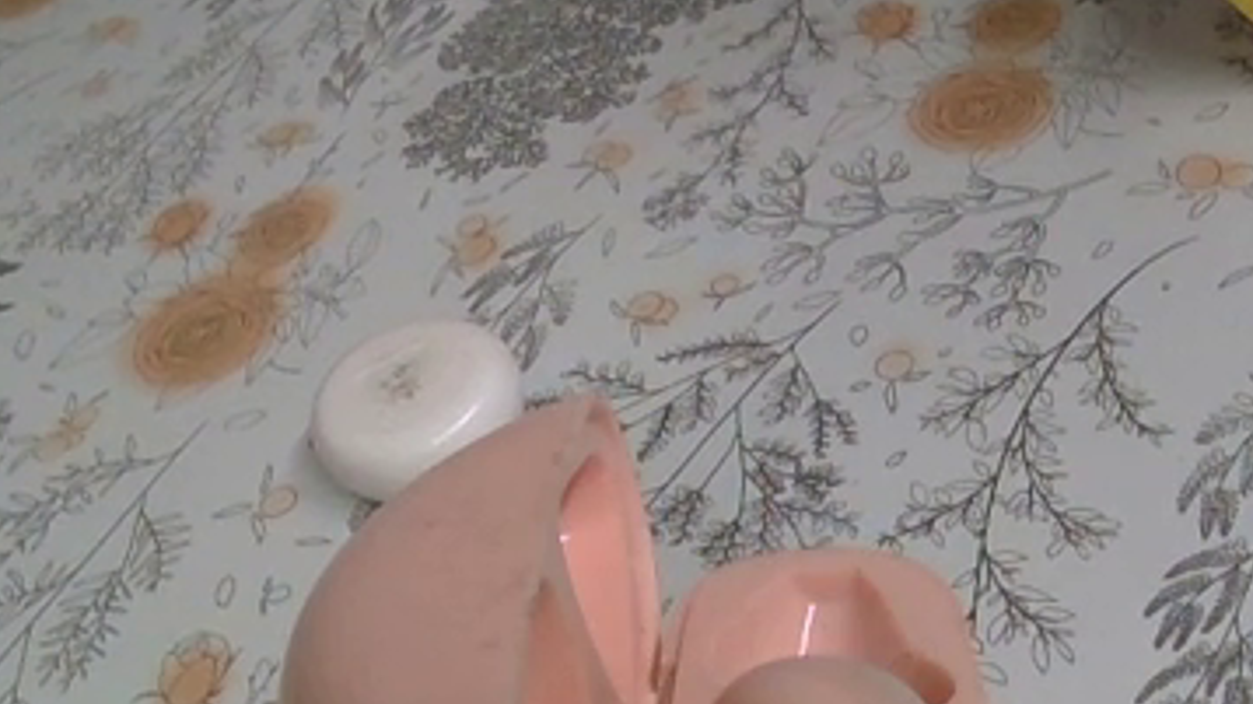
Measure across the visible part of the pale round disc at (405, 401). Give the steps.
Actual size ≈ 4.8 cm
Endpoints: (320, 457), (499, 341)
Apparent size = √((499 - 320)² + (457 - 341)²) = 213 px
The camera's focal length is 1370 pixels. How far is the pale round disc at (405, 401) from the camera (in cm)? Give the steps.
Distance from the camera = focal length × actual size / apparent size = 1370 × 4.8 / 213 = 30.9 cm
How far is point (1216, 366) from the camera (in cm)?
29.5
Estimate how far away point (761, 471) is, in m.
0.300
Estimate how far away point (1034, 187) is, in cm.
34.5
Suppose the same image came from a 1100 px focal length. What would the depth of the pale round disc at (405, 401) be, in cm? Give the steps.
Distance from the camera = focal length × actual size / apparent size = 1100 × 4.8 / 213 = 24.8 cm
